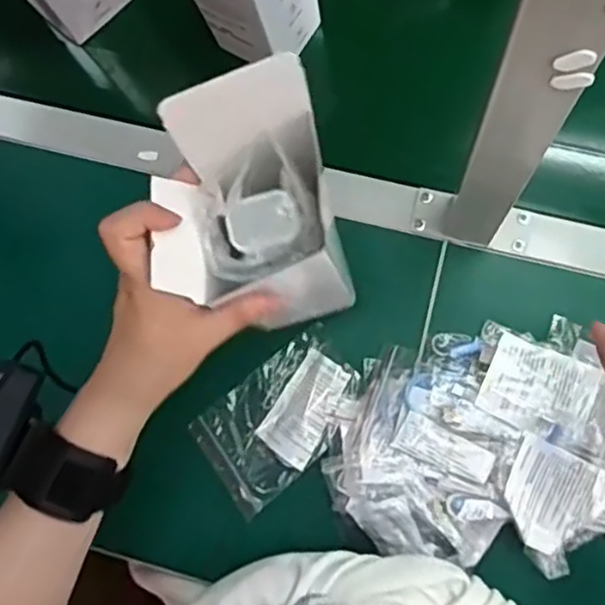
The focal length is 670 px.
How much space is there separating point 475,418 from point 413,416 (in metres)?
0.046

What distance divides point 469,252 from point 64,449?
342 mm

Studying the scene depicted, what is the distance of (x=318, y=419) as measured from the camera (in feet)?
1.761

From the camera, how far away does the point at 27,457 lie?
382 mm

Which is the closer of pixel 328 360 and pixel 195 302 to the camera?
pixel 195 302

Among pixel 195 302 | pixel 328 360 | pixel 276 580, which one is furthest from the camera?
pixel 328 360

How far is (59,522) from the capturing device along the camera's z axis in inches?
15.28

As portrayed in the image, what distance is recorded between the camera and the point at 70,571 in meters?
0.396

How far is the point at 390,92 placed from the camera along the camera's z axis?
0.796 m

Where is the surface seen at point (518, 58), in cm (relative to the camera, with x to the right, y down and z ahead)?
(9.0, -10.1, 25.9)

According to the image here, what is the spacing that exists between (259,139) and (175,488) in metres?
0.333

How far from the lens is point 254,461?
0.551 metres

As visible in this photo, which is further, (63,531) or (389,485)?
(389,485)

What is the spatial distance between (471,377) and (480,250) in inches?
4.42

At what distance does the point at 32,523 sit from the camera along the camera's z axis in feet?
1.260

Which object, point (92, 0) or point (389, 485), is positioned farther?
point (92, 0)

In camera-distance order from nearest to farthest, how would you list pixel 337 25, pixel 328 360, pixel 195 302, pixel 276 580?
pixel 195 302 → pixel 276 580 → pixel 328 360 → pixel 337 25

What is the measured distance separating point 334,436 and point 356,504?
5.1 cm

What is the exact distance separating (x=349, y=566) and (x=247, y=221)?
0.791 feet

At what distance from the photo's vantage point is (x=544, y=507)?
48.9cm

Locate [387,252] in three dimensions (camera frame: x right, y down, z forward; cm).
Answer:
(7.3, -4.4, 56.8)

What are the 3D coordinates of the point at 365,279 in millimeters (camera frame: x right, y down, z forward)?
(55, -21, 570)

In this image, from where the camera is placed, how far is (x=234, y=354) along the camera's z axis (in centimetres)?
56.5
